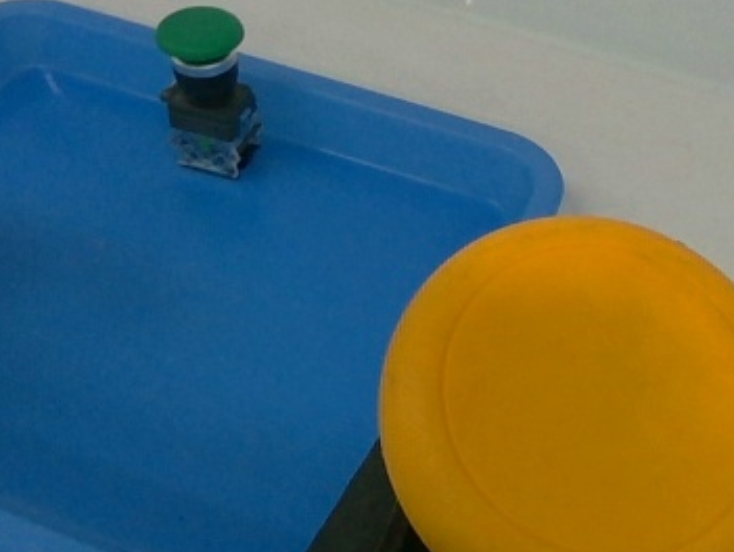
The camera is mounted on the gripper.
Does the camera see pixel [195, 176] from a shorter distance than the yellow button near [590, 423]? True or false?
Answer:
False
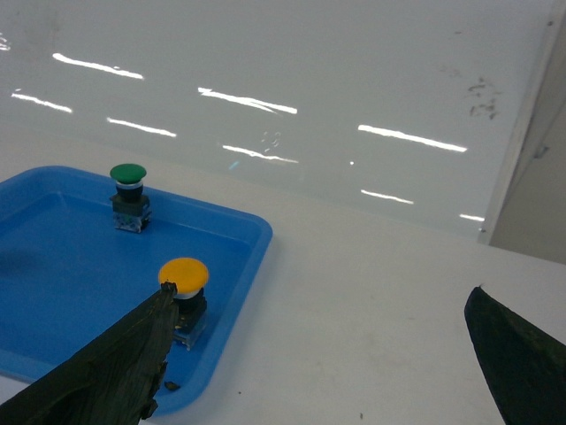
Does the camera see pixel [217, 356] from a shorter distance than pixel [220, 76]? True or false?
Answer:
True
